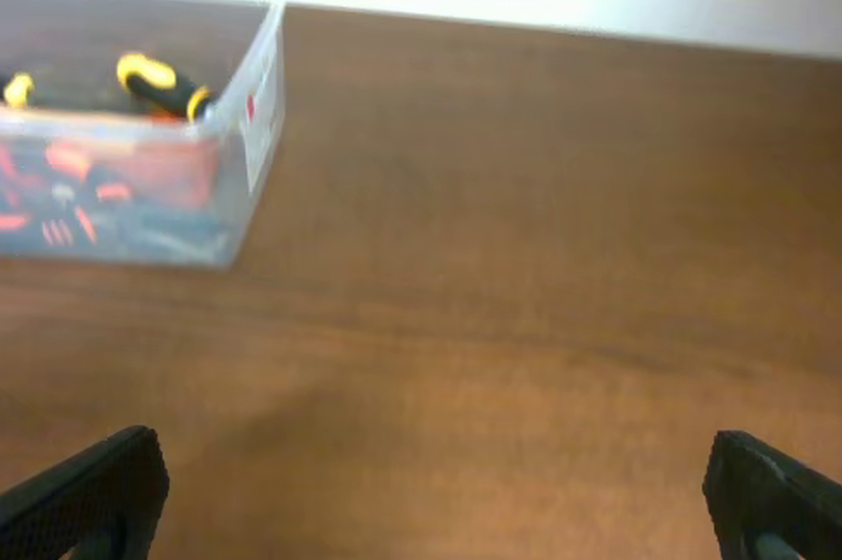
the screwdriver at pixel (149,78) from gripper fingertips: 37.5 cm
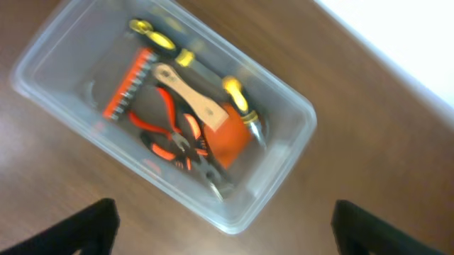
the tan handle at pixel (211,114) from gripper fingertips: 26.7 cm
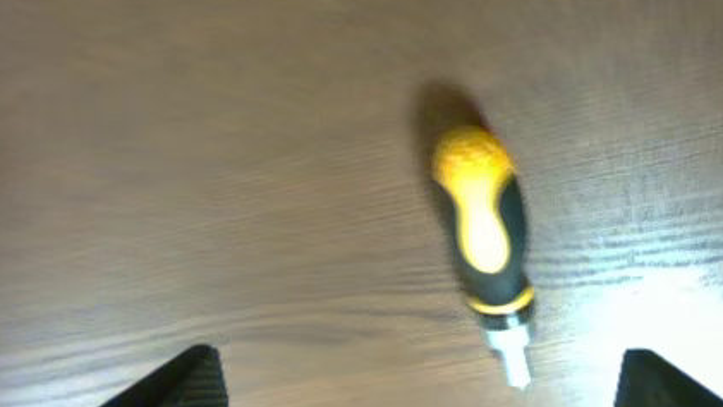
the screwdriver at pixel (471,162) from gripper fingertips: 10.1 cm
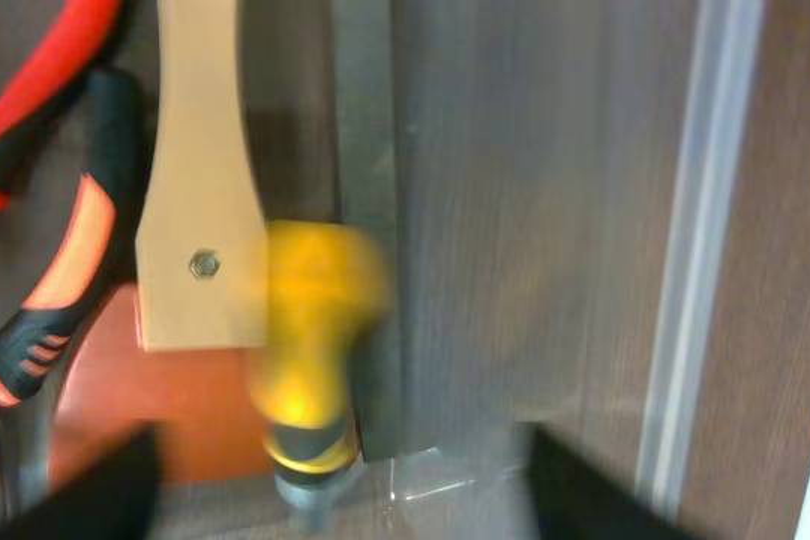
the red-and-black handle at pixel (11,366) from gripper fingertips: 9.2 cm
